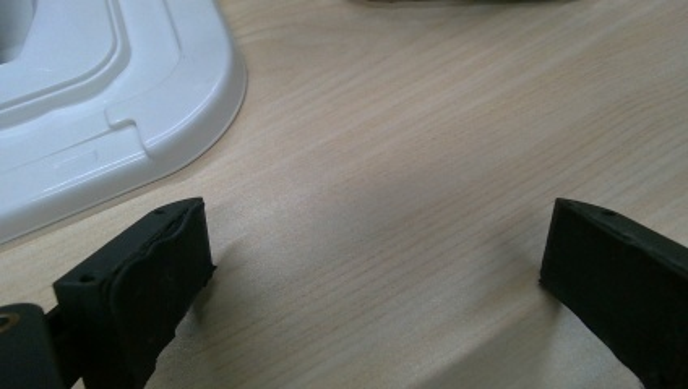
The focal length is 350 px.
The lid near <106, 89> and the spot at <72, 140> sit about 2.3 cm from each other.
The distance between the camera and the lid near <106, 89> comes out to 11.8 cm.
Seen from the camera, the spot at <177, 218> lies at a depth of 7.5 cm.
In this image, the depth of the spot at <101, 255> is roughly 6.1 cm.
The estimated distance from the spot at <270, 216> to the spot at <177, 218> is 3.4 cm.
